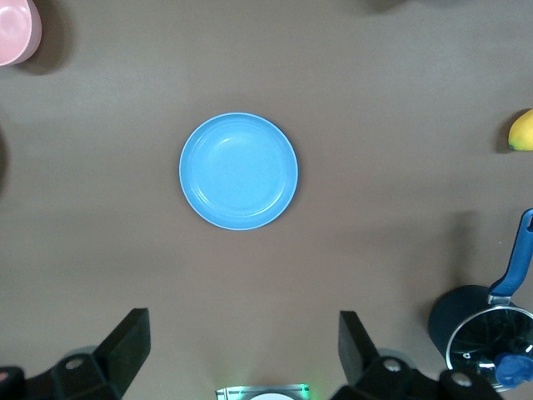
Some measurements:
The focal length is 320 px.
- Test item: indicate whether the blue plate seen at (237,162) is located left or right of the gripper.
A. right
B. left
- B.
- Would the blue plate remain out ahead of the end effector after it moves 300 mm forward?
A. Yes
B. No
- A.
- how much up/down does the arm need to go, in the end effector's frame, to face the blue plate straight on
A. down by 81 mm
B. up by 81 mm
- B.
